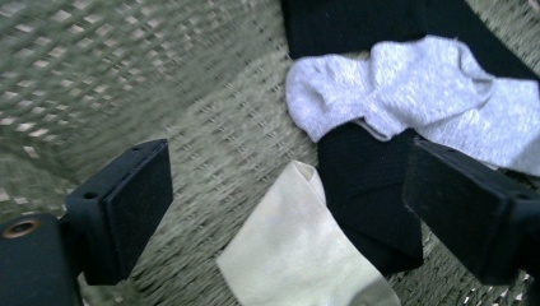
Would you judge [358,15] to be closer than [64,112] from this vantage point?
No

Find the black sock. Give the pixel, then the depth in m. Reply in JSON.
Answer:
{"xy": [362, 185], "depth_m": 0.182}

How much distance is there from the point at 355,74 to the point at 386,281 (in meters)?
0.14

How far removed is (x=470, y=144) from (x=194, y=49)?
0.21m

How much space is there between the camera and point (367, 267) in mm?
171

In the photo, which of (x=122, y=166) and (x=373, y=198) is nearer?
(x=122, y=166)

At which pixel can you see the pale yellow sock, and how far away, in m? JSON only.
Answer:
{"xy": [298, 254], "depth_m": 0.170}

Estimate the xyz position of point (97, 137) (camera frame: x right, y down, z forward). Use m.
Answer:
(-0.128, -0.012, 0.204)

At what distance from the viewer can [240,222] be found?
7.53 inches

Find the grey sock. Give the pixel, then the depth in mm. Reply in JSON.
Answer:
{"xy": [408, 88], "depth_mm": 188}

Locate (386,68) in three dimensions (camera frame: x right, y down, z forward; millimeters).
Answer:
(86, -63, 203)

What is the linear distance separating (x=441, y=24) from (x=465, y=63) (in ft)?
0.13

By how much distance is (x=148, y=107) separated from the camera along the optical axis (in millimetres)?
210

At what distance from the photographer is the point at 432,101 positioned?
182 mm

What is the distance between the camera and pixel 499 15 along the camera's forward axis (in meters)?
0.23

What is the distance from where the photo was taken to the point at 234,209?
19.3 cm

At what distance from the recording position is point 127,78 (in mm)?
199

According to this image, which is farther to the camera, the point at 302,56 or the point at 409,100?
the point at 302,56

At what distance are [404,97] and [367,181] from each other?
0.06 metres

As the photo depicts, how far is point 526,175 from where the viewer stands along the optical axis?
191 millimetres
